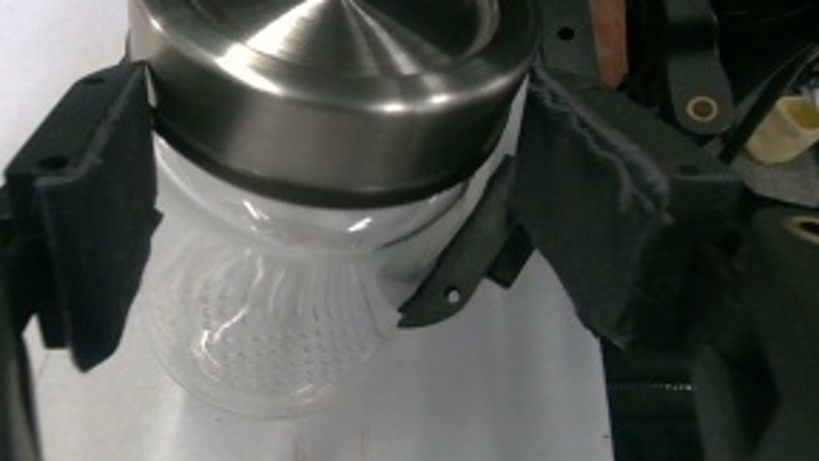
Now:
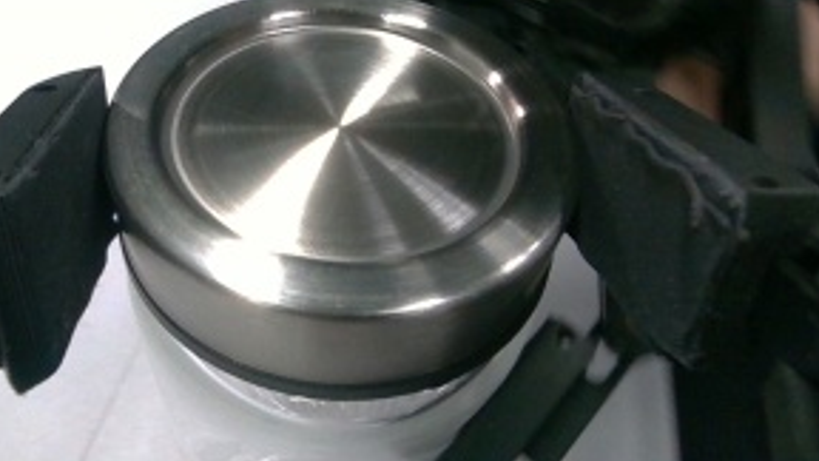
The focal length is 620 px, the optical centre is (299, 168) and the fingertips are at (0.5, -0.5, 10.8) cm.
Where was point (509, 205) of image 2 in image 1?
[477, 54]
